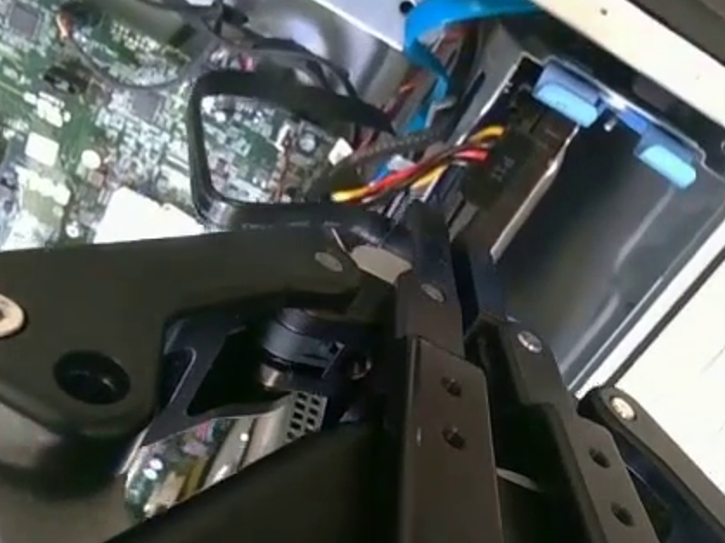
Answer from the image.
> Could you estimate how far pixel column 485, row 185 is from the camera?
(1) 32.6 cm (2) 97.6 cm (3) 18.9 cm (4) 56.4 cm
3
> Estimate the distance from the camera to pixel column 488, row 332.
(1) 13.0 cm (2) 9.0 cm (3) 26.8 cm (4) 18.6 cm
1
> Pick the farther one: pixel column 315, row 28 or pixel column 365, row 462.
(1) pixel column 365, row 462 (2) pixel column 315, row 28
2
> How far off is pixel column 706, row 121 from whoever took this picture?
(1) 17.0 cm (2) 9.6 cm (3) 5.4 cm
1
> What depth would a depth sensor at the camera report for pixel column 462, row 47?
(1) 21.0 cm (2) 34.2 cm
1
> Now find how far pixel column 365, row 462 is from pixel column 315, row 28.
(1) 13.8 cm (2) 26.2 cm
2
> I want to know how far pixel column 315, row 374 is from the camera.
(1) 5.5 cm (2) 23.1 cm (3) 11.3 cm (4) 2.7 cm
3
